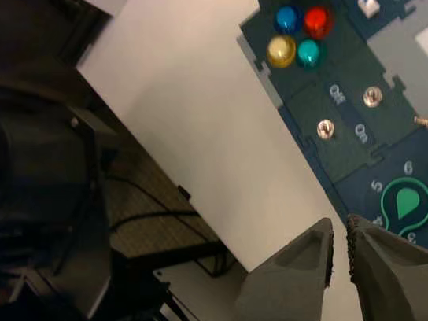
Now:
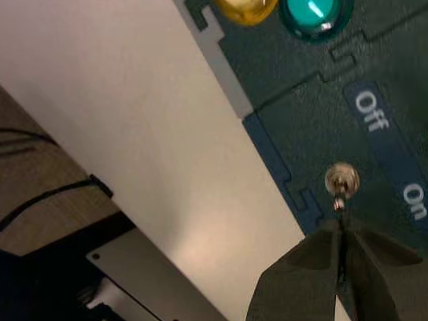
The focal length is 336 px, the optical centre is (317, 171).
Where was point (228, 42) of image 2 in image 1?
[272, 76]
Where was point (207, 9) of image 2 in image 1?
[263, 61]
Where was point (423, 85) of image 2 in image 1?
[358, 79]
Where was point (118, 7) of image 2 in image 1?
[212, 85]
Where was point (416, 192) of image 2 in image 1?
[361, 128]
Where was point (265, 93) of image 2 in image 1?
[289, 94]
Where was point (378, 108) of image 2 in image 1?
[339, 91]
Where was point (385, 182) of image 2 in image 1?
[346, 125]
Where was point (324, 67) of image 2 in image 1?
[315, 78]
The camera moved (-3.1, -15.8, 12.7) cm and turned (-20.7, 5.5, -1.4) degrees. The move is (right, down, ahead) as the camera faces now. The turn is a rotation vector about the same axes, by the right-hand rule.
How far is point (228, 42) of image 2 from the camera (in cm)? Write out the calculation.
Same point in image 1: (272, 76)
Lens distortion: small
With the camera's turn undone = (272, 76) rotated by (20.7, -5.5, 1.4) degrees = (230, -83)
Parallax in y = -83 - 42 = -125 px
Pixels from centre = -83 - 171 = -254 px
Depth = (focal length * move down - pixels from centre * move ahead) / parallax = (336 * (-15.8) - (-254) * 12.7) / (-125) = (-5308.8 - (-3225.8)) / (-125) = -2083 / (-125) = 16.7 cm
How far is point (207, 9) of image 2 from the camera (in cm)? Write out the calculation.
Same point in image 1: (263, 61)
Lens distortion: small
With the camera's turn undone = (263, 61) rotated by (20.7, -5.5, 1.4) degrees = (218, -107)
Parallax in y = -107 - 9 = -116 px
Pixels from centre = -107 - 171 = -278 px
Depth = (focal length * move down - pixels from centre * move ahead) / parallax = (336 * (-15.8) - (-278) * 12.7) / (-116) = (-5308.8 - (-3530.6)) / (-116) = -1778.2 / (-116) = 15.3 cm
